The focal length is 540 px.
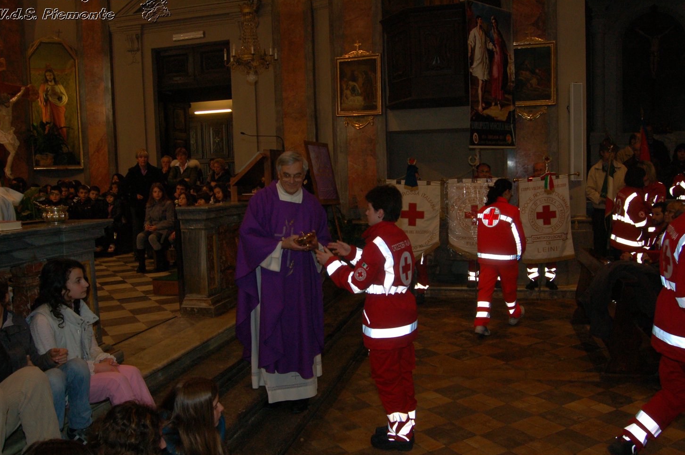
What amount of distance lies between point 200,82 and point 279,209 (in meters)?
9.06

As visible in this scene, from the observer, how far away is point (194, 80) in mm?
12048

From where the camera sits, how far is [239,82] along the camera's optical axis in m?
11.4

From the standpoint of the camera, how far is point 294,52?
1063 cm

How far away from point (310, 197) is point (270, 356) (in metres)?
1.21

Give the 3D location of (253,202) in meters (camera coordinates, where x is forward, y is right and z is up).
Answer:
(3.89, -0.64, 0.18)

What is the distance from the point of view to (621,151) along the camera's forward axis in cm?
845

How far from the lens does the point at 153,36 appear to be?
479 inches

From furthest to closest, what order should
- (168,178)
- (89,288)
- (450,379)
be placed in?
1. (168,178)
2. (450,379)
3. (89,288)

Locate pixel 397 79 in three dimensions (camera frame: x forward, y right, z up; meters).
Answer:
(8.86, 0.90, 2.41)

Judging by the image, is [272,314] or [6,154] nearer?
[272,314]

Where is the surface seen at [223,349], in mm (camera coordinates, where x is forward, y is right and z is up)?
(4621, -1014, -1035)

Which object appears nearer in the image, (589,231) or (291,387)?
(291,387)

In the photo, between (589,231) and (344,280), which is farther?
(589,231)

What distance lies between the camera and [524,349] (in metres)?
5.65

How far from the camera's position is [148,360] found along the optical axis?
12.9 feet

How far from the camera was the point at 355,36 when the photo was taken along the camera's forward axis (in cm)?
944

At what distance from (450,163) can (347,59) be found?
9.64 feet

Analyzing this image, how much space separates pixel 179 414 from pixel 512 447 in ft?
7.50

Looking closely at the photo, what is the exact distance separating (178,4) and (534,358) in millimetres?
10460

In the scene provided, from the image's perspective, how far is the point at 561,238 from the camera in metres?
7.86

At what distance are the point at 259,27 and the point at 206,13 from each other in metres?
1.37

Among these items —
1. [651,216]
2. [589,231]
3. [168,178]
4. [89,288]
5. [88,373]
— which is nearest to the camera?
[88,373]
